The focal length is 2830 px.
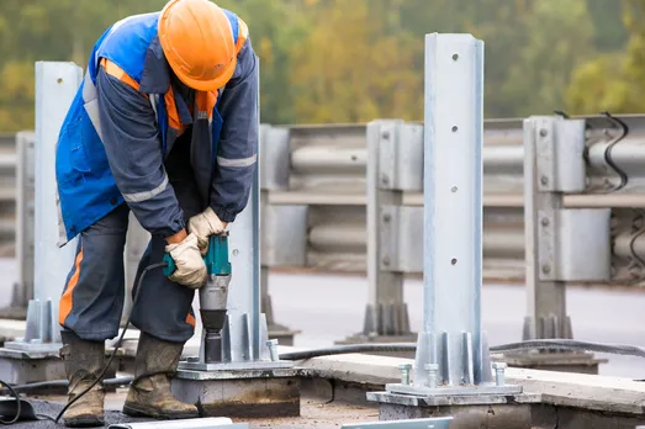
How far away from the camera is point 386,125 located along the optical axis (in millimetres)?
16574

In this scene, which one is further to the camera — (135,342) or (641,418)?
(135,342)

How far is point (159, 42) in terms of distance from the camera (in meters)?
10.8

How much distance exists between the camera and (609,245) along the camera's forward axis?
14.4m

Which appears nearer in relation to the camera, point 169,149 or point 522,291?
point 169,149

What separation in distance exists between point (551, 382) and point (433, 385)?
4.29ft

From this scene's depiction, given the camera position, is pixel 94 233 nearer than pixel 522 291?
Yes

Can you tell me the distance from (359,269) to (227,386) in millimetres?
5568

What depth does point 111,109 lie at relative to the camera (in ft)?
35.6

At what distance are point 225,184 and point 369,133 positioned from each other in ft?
17.5

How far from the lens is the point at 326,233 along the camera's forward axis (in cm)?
1777

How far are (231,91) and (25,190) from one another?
29.8 feet

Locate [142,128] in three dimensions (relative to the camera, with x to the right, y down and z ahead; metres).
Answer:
(-0.69, -0.33, 10.84)

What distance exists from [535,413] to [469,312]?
113 cm

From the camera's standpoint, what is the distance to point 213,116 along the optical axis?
37.2 ft

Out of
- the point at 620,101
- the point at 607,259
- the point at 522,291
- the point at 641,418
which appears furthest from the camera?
the point at 620,101

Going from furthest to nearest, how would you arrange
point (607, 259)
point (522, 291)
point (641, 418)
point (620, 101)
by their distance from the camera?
point (620, 101)
point (522, 291)
point (607, 259)
point (641, 418)

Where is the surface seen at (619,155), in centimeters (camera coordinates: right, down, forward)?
(150, -30, 1425)

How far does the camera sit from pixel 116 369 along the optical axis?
14.6 meters

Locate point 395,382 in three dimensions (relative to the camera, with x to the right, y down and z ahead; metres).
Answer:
(0.32, 0.73, 12.32)

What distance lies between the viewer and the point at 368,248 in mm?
16699

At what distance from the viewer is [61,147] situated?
11585 mm

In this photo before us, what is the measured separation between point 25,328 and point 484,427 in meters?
5.80
